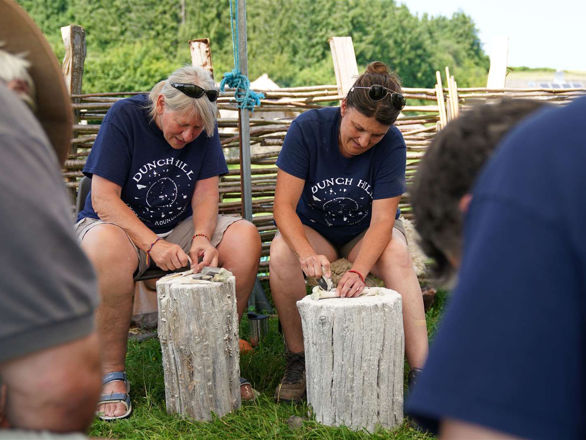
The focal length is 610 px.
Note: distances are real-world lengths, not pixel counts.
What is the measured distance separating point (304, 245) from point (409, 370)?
921 mm

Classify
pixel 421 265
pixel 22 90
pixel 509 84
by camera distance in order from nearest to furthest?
pixel 22 90, pixel 421 265, pixel 509 84

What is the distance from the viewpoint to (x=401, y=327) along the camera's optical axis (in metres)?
2.74

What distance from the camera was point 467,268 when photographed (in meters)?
0.74

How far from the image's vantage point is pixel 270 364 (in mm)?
3426

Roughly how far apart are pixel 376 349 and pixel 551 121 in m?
2.02

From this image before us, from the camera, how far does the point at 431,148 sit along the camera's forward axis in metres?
0.95

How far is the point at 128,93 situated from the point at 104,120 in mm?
1379

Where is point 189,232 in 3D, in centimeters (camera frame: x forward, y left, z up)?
(338, 57, -7)

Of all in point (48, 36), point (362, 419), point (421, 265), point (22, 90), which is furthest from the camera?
point (48, 36)

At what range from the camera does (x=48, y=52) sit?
1.19 metres

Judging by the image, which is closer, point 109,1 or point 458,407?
point 458,407

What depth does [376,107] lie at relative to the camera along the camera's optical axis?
2954 millimetres

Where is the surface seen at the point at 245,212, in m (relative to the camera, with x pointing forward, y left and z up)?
(4.09, 0.32, 0.05)

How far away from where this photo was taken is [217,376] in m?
2.82

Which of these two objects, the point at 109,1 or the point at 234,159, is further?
the point at 109,1

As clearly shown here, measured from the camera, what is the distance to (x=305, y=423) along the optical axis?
9.01 feet

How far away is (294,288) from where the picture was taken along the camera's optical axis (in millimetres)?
3172

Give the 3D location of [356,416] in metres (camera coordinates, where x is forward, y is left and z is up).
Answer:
(2.69, -0.28, -0.87)

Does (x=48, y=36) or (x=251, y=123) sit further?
(x=48, y=36)

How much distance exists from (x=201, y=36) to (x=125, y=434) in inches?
1586

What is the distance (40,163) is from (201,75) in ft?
7.75

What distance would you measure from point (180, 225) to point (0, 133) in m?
2.51
